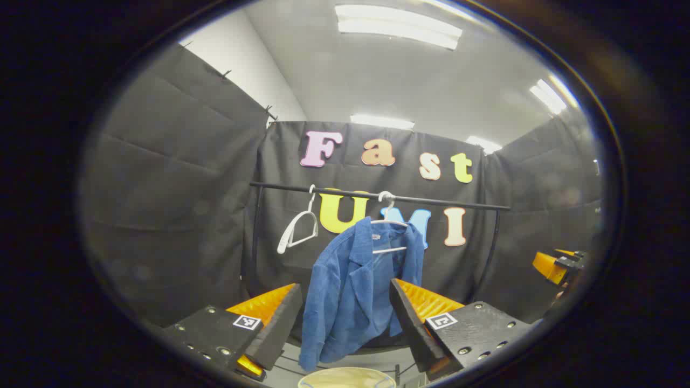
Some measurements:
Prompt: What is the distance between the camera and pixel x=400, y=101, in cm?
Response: approx. 243.9 centimetres

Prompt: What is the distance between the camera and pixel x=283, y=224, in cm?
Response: approx. 104.0 centimetres

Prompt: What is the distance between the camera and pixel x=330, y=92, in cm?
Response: approx. 247.2 centimetres

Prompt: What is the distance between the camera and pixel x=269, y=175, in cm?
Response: approx. 110.5 centimetres

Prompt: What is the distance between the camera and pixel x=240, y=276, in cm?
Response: approx. 89.3 centimetres

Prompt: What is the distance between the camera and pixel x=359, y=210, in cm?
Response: approx. 110.9 centimetres

